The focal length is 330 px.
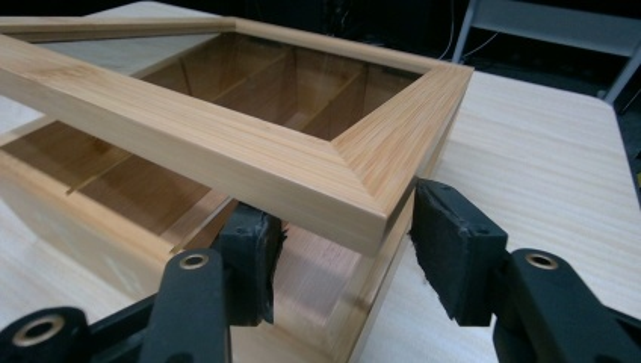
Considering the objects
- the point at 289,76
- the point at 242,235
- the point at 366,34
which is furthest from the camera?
the point at 366,34

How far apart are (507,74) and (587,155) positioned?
180.0cm

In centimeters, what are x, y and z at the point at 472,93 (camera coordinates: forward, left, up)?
(39.5, -18.4, 10.6)

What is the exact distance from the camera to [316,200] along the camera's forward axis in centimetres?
7.5

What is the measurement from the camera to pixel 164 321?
0.170ft

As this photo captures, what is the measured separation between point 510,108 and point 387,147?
1.138 feet

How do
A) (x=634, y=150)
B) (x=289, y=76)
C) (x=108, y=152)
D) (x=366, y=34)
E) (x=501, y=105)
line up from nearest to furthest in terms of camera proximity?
(x=108, y=152)
(x=289, y=76)
(x=501, y=105)
(x=634, y=150)
(x=366, y=34)

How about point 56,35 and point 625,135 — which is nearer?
point 56,35

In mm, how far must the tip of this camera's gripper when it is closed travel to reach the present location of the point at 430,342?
121

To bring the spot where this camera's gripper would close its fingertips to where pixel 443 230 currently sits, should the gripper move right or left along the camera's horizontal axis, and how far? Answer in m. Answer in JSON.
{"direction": "right", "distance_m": 0.020}

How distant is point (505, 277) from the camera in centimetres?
6.7

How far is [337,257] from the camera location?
219 millimetres

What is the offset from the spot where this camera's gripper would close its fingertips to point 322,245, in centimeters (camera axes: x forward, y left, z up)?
(11.3, 0.7, -3.8)

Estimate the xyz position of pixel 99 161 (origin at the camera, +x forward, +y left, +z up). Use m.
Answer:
(0.237, 0.161, 0.015)

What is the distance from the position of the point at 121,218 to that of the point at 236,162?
0.092m

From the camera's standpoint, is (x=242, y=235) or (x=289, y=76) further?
(x=289, y=76)

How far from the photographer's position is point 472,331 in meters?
0.187

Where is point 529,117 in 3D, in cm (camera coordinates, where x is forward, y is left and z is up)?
(35.9, -23.1, 7.0)

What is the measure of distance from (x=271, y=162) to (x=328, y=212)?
1.9cm

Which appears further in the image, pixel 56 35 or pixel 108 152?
pixel 108 152

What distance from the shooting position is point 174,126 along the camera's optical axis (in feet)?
0.295

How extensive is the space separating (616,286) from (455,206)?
0.214 metres

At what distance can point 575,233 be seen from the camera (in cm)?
24.1

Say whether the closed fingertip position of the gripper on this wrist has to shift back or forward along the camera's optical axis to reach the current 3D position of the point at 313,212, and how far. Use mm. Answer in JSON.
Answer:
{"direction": "back", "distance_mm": 34}

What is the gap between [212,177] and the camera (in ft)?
0.289

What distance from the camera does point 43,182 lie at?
0.539 ft

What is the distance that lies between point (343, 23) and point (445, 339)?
2.044 meters
